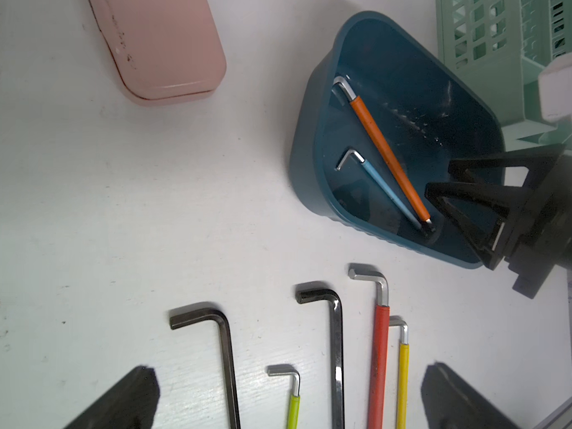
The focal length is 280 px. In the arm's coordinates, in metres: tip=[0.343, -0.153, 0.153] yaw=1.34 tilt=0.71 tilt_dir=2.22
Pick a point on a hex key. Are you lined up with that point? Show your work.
Hex key: at (209, 313)
Spot straight below the gripper: (203, 298)
Offset right in the picture ≈ 0.002 m
Offset up in the picture ≈ -0.010 m
Picture right, in the arm's axes = (cos(yaw), sin(yaw)) = (cos(1.34), sin(1.34)) = (0.229, 0.973)
Picture up, in the arm's axes = (-sin(yaw), cos(yaw)) = (-0.973, 0.229)
Move = offset right * picture right + offset up * picture up = 0.002 * (0.229, 0.973) + (-0.010) * (-0.973, 0.229) = (0.010, 0.000) m
Goal = tip + move = (0.343, -0.153) + (0.010, 0.000) = (0.353, -0.153) m
Length of the move = sqrt(0.010^2 + 0.000^2) = 0.010 m
Lined up (within 0.02 m)? 0.010 < 0.02, so yes
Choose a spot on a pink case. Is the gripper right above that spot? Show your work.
Pink case: at (150, 6)
Spot straight below the gripper: (203, 298)
Offset right in the picture ≈ -0.043 m
Offset up in the picture ≈ 0.184 m
Picture right, in the arm's axes = (cos(yaw), sin(yaw)) = (cos(1.34), sin(1.34)) = (0.229, 0.973)
Picture up, in the arm's axes = (-sin(yaw), cos(yaw)) = (-0.973, 0.229)
Move = offset right * picture right + offset up * picture up = -0.043 * (0.229, 0.973) + 0.184 * (-0.973, 0.229) = (-0.189, 0.000) m
Goal = tip + move = (0.343, -0.153) + (-0.189, 0.000) = (0.154, -0.153) m
Length of the move = sqrt((-0.189)^2 + 0.000^2) = 0.189 m
Lined up (within 0.02 m)? 0.189 >= 0.02, so no
